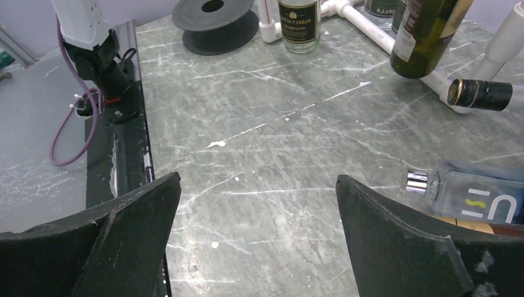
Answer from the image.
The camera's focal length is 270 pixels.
Tell me the gap between the fingertips and the dark green wine bottle near (434,17). I need it in inches. Just the number.
14
The blue bottle near (475,191), left or right of the fingertips, and how much (inches)? Just the number. Positive means left.
-9
if the hand moves 1.7 inches straight ahead, does it still fall short of the blue bottle near (475,191)
yes
